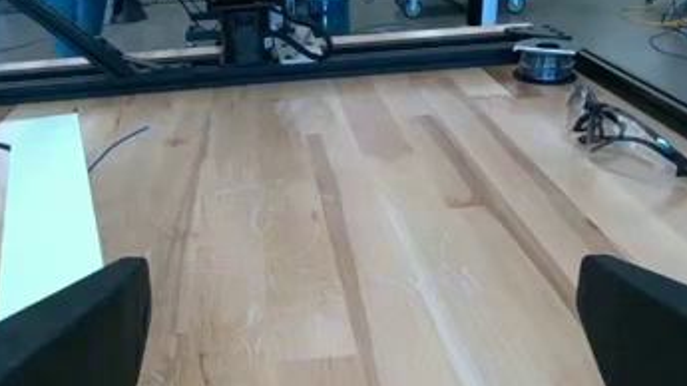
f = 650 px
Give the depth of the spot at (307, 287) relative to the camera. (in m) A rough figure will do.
Approx. 0.38 meters

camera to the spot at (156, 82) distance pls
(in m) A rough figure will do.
Approx. 0.72 meters

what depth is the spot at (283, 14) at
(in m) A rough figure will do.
Approx. 0.69 meters

